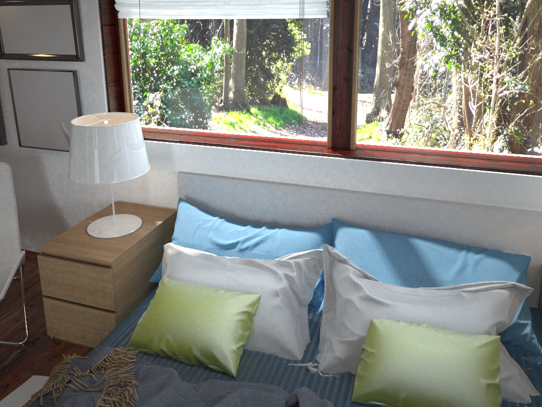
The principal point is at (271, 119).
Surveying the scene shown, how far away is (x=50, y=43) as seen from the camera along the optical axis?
8.88 feet

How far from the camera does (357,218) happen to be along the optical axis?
2.31 metres

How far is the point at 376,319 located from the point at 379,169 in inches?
29.5

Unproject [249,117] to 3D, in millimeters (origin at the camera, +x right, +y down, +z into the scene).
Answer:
(-120, -9, 2579)

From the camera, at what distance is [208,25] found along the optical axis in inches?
100

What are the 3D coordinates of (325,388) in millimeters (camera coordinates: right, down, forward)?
(197, 963, 1658)

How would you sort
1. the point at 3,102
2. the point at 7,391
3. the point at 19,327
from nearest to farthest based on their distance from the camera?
the point at 7,391, the point at 19,327, the point at 3,102

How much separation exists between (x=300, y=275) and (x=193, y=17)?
1.45 metres

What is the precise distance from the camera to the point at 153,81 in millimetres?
2730

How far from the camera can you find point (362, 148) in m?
2.41

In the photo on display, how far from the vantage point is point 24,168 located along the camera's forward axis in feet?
9.92

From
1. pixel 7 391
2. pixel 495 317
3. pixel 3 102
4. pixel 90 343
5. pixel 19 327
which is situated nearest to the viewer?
pixel 495 317

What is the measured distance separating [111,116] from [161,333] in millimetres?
1188

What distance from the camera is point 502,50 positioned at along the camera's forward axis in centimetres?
210

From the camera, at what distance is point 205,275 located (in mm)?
2018

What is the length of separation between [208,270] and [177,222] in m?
0.45

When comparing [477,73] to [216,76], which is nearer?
[477,73]

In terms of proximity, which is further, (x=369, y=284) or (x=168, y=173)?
(x=168, y=173)

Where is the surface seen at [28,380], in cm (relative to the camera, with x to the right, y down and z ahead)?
(-108, 117, 206)

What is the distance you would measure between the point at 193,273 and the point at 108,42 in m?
1.43

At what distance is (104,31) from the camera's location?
8.64ft

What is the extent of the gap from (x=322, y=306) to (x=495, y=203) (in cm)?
92

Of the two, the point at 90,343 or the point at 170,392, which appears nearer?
the point at 170,392
